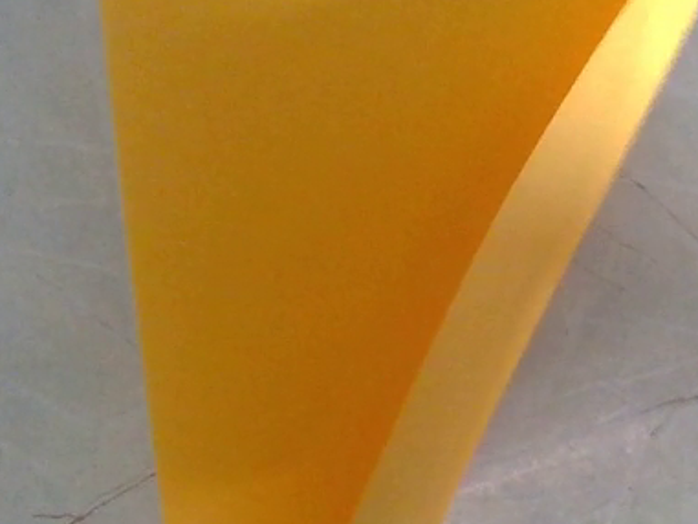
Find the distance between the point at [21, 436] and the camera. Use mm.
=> Close to 128 millimetres.
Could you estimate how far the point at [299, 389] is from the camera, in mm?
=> 118 millimetres or so.
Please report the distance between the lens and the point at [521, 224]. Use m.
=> Maybe 0.110 metres.
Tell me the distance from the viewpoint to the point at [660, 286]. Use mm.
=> 117 millimetres or so.
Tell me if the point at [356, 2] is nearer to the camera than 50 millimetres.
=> no
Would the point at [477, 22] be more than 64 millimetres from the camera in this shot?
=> yes
